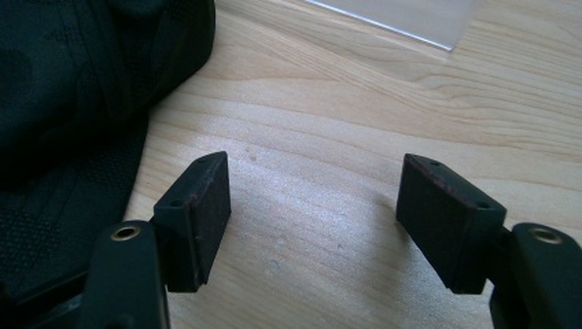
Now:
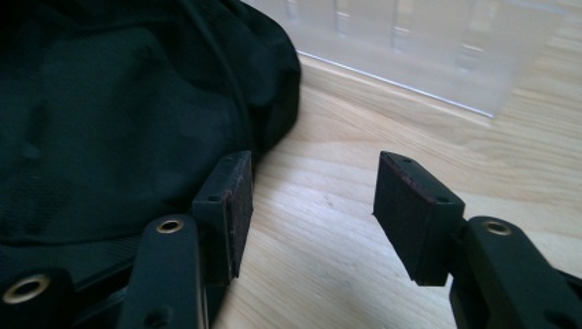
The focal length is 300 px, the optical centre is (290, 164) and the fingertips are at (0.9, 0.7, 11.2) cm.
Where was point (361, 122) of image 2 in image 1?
[296, 56]
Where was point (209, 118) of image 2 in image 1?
[39, 21]
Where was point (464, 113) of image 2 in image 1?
[418, 45]
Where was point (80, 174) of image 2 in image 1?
out of view
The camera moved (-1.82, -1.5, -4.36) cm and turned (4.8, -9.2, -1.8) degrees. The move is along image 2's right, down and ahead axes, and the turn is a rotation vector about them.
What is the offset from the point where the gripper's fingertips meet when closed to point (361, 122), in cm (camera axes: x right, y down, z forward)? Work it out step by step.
Match in image 1: (296, 56)
Lens distortion: small
With the camera's turn undone = (296, 56) rotated by (-4.8, 9.2, 1.8) degrees = (347, 83)
Parallax in y = 83 - 122 = -39 px
Pixels from centre = 83 - 164 = -81 px
Depth = (focal length * move down - pixels from centre * move ahead) / parallax = (300 * (-1.5) - (-81) * (-4.36)) / (-39) = (-450 - 353.16) / (-39) = -803.16 / (-39) = 20.6 cm
Right of the camera = (x - centre x) * depth / focal length = (361 - 290) * 20.6 / 300 = 4.9 cm
Down from the camera = (y - centre y) * depth / focal length = (122 - 164) * 20.6 / 300 = -2.9 cm
From the fingertips = (right, down, depth) - fingertips = (4.9, -2.9, 20.6) - (0.9, 0.7, 11.2) = (4.0, -3.6, 9.4) cm
If I closed now, would that point be between the fingertips? no
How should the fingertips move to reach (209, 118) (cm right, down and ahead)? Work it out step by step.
Match in image 1: (39, 21)
Lens distortion: small
With the camera's turn undone = (39, 21) rotated by (-4.8, 9.2, 1.8) degrees = (122, 58)
Parallax in x = 122 - 209 = -87 px
Pixels from centre = 122 - 290 = -168 px
Depth = (focal length * move right - pixels from centre * move ahead) / parallax = (300 * (-1.82) - (-168) * (-4.36)) / (-87) = (-546 - 732.48) / (-87) = -1278.48 / (-87) = 14.7 cm
Right of the camera = (x - centre x) * depth / focal length = (209 - 290) * 14.7 / 300 = -4.0 cm
Down from the camera = (y - centre y) * depth / focal length = (118 - 164) * 14.7 / 300 = -2.3 cm
From the fingertips = (right, down, depth) - fingertips = (-4.0, -2.3, 14.7) - (0.9, 0.7, 11.2) = (-4.9, -3.0, 3.5) cm
If I closed now, would that point be between the fingertips? no
